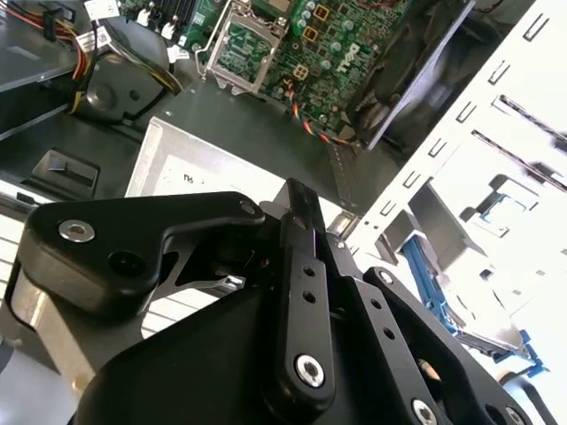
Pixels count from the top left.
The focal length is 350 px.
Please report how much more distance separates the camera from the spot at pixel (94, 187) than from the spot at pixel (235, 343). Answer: 15.6cm
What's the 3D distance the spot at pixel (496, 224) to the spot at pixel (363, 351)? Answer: 39.1cm
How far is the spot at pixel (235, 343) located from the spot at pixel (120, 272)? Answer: 2.7cm
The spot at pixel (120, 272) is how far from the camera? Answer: 6.9cm
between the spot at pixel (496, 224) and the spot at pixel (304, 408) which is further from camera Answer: the spot at pixel (496, 224)
